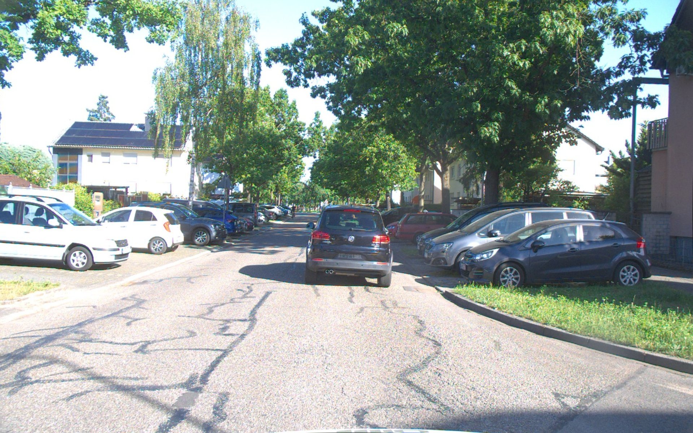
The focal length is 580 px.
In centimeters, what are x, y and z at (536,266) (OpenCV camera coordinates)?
(391, 107, 1233)

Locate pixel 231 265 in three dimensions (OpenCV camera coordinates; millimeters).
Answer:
(-3469, 1426, 16700)

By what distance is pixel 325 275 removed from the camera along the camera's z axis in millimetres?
11923

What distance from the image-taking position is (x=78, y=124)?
2353 inches

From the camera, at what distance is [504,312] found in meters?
9.24

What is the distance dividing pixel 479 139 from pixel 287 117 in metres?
41.1

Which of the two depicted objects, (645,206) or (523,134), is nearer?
(523,134)

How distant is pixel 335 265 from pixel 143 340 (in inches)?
195

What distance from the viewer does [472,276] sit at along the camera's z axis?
1270 centimetres

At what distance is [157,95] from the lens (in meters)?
25.4

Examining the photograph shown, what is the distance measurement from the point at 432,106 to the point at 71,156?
1767 inches

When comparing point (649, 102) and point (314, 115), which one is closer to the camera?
point (649, 102)

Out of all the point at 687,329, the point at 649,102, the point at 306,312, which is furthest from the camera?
the point at 649,102

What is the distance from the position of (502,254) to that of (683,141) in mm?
11737

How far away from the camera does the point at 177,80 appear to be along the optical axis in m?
26.0

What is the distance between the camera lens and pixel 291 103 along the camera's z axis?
5761cm

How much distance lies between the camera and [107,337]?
7089 millimetres

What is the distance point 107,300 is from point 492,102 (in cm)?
1517

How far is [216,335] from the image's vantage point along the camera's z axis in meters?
7.18

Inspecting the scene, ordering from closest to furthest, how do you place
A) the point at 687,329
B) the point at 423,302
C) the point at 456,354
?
the point at 456,354 < the point at 687,329 < the point at 423,302

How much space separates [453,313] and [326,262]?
305 centimetres

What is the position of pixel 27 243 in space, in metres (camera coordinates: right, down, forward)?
(-7.77, 0.70, 13.94)

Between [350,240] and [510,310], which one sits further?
[350,240]
